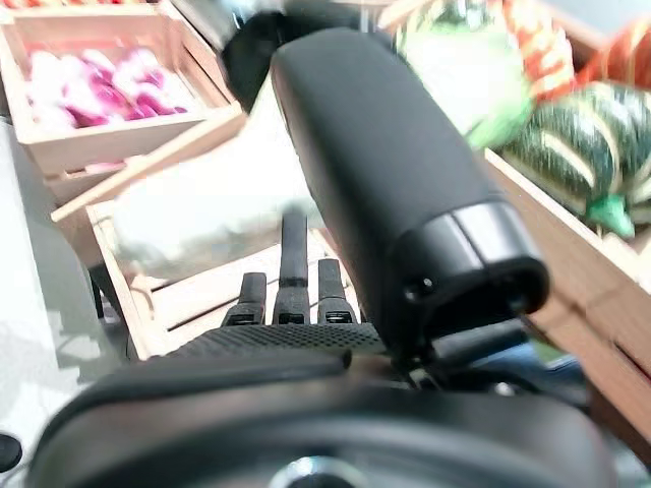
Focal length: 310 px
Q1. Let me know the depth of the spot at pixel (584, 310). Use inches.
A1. 9.3

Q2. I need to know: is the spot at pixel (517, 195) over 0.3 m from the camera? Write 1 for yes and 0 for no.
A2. 0

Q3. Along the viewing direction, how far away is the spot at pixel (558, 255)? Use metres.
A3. 0.239

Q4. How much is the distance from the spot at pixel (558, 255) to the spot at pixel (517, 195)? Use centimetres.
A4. 5.5

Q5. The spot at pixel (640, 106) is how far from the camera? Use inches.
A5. 10.0

